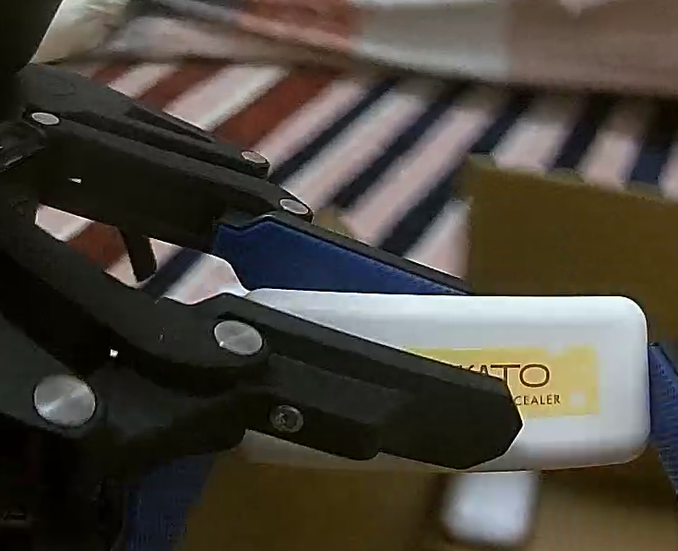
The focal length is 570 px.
### Find the distance between the box located at (630, 260) and the camera.
17.6 cm

### How far away does the case located at (535, 380) sit from the point where this was shot?
10.0 cm

### How much further from the camera does the spot at pixel (326, 485) appear to be than the spot at pixel (261, 355)?
10.3 cm

### Please tell me the depth of the spot at pixel (86, 224) as seen from the camera.
47.7 cm

